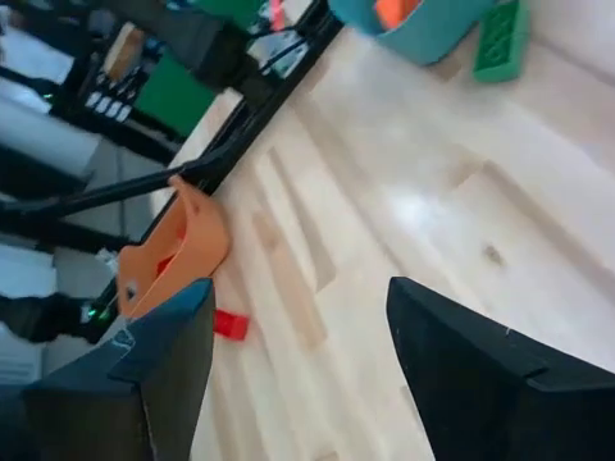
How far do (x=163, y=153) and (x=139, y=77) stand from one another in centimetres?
57.0

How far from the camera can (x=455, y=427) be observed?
0.080m

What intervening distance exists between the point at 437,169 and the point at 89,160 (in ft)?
16.123

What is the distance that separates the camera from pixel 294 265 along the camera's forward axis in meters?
0.493

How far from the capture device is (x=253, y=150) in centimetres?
62.5

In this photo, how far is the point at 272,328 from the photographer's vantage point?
1.601 ft

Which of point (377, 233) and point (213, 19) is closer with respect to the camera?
point (377, 233)

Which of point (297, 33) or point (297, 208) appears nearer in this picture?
point (297, 208)

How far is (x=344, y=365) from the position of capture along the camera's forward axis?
406 mm

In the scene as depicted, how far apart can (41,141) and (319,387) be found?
4809mm

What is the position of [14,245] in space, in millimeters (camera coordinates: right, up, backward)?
(-3084, -157, -4113)

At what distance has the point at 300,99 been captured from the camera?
0.575 meters

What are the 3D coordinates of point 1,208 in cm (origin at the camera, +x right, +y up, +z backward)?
(-43.2, 3.2, -55.0)

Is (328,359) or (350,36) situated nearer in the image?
(328,359)

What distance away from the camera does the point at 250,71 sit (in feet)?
1.854

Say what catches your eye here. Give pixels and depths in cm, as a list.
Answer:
- teal bin [428,27]: 37.8 cm

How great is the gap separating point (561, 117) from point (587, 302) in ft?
0.462

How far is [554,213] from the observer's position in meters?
0.316
